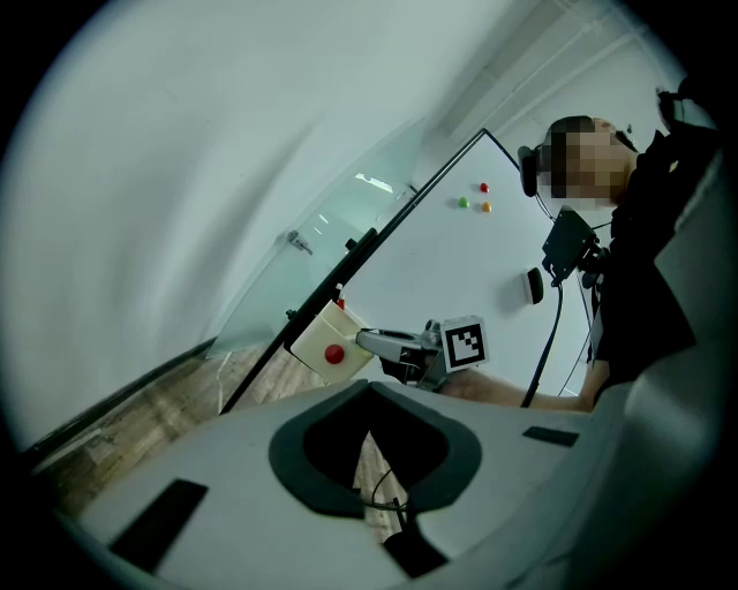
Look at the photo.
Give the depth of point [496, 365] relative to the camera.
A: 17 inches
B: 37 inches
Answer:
A
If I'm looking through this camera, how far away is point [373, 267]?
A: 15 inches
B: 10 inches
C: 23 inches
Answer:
A
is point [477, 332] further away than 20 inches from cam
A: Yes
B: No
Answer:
B
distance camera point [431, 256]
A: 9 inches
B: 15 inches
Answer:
B
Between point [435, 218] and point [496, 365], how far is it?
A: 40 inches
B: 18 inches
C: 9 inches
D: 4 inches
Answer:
B
